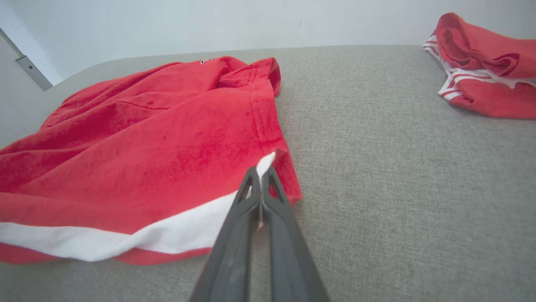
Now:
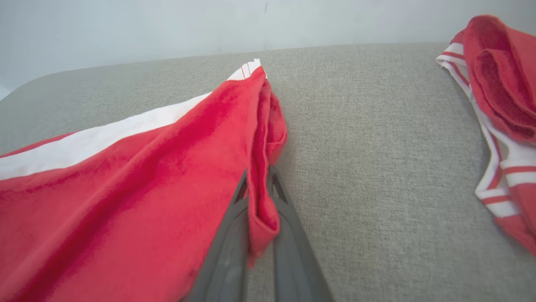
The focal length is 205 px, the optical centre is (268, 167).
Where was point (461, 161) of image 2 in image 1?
[431, 83]
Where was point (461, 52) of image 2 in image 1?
[436, 39]
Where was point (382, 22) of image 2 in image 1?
[386, 39]
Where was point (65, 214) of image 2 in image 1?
[167, 88]
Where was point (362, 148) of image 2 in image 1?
[370, 77]
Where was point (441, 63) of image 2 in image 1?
[425, 48]
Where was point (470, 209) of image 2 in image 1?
[435, 99]
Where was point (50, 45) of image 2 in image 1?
[112, 27]
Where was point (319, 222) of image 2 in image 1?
[341, 104]
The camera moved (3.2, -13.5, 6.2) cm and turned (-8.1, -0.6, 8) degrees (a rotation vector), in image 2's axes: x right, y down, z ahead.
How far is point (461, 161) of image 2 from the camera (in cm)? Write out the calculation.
In image 1: (431, 83)
Lens distortion: too large to triangulate
Depth by eye ≈ 12.9 cm
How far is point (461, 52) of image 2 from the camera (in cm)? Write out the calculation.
In image 1: (436, 39)
Lens distortion: too large to triangulate
Depth by eye ≈ 17.0 cm
